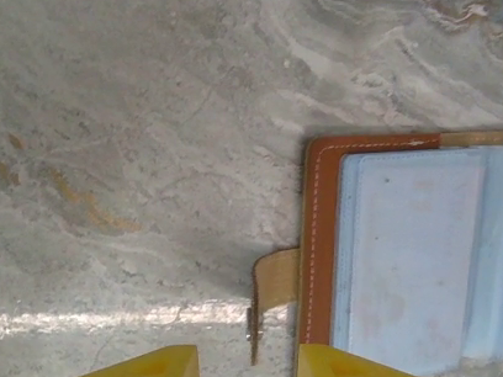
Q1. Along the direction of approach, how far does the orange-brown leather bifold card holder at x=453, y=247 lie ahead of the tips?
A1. About 97 mm.

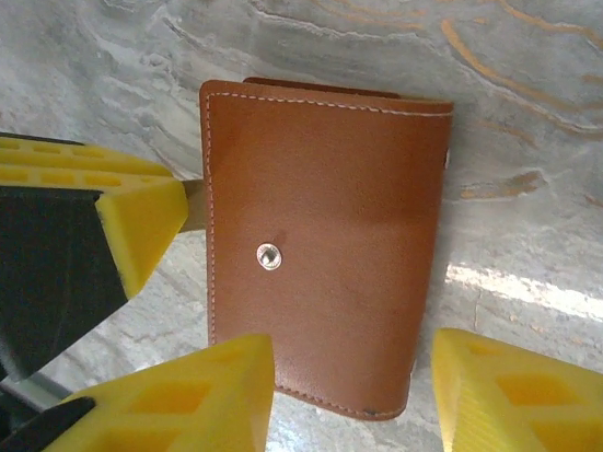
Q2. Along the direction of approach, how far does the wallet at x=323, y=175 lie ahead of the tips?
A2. About 43 mm.

